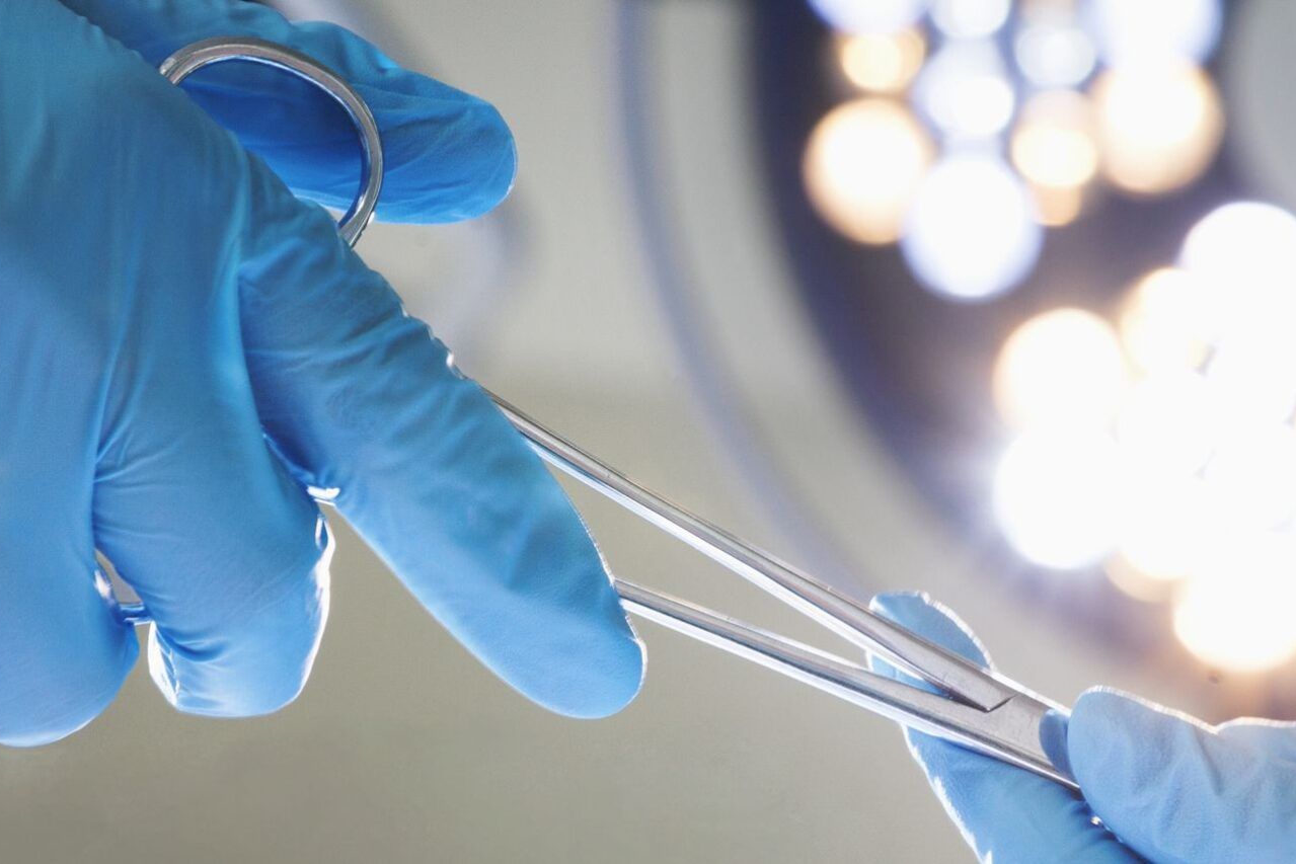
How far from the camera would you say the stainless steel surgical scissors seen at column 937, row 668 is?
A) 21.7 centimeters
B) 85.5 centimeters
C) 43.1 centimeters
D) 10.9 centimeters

A

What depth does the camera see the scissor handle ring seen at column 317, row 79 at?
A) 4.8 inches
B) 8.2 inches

B

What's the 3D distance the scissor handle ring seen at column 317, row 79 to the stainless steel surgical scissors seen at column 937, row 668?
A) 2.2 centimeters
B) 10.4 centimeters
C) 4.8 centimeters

B

